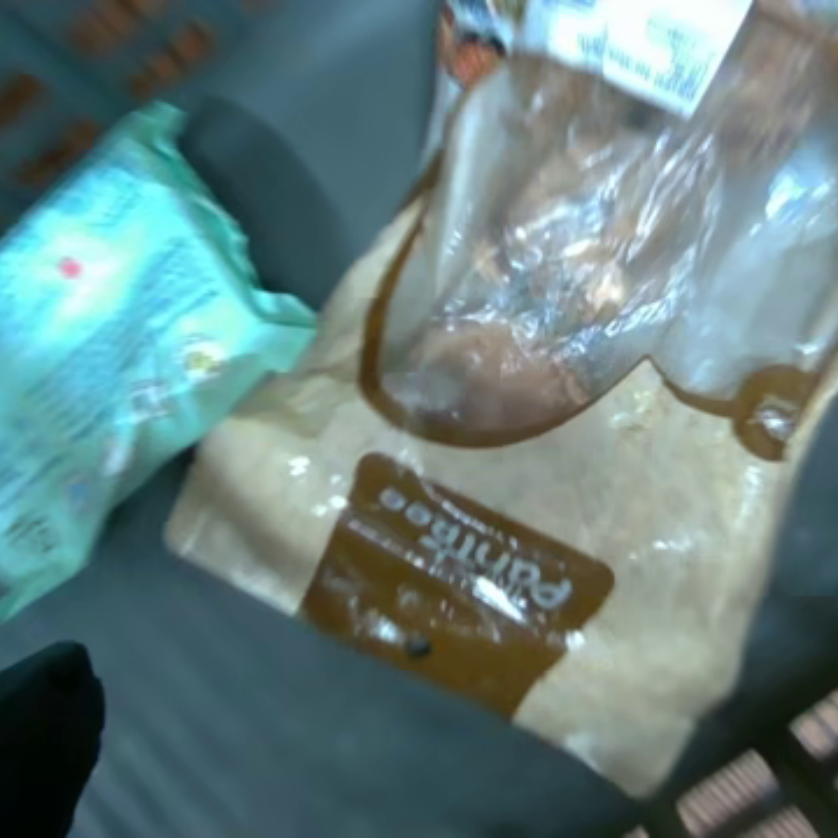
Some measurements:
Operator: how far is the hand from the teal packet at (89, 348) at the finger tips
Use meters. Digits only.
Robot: 0.138
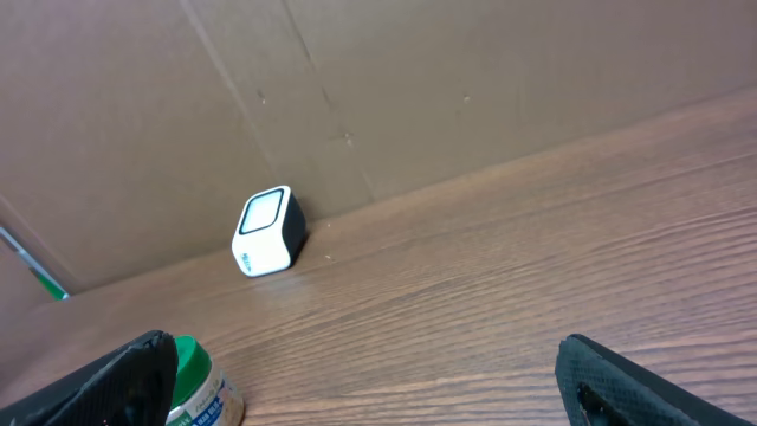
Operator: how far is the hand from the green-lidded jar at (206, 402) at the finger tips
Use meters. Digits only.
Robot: 0.283
